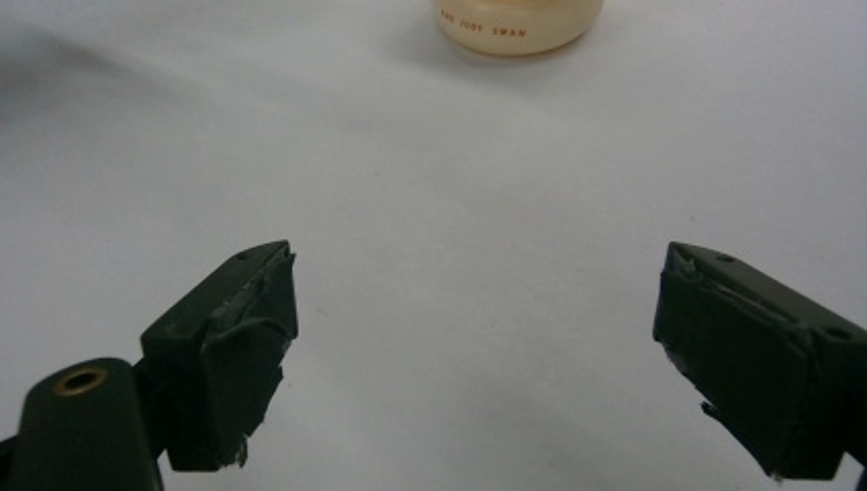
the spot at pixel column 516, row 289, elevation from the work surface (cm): 0.0
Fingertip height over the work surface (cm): 6.2
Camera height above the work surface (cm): 16.0
